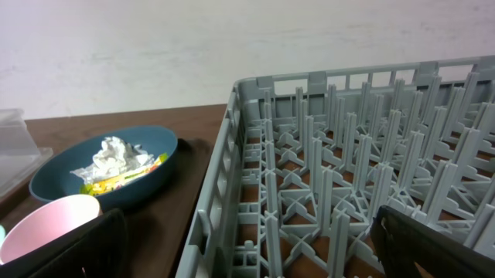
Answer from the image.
how far do the fingers have to go forward to get to the pink cup at (74, 209)
Roughly is fine.
Roughly 12 cm.
lateral delta fingertips to the dark-blue bowl at (56, 184)
Roughly is fine.
28 cm left.
Tell me whether the jaws would still fall short of the dark-blue bowl at (56, 184) once pushed 31 cm along their axis.
No.
How far across, left or right, is the pink cup at (74, 209) from the jaws? Roughly is fine.
16 cm left.
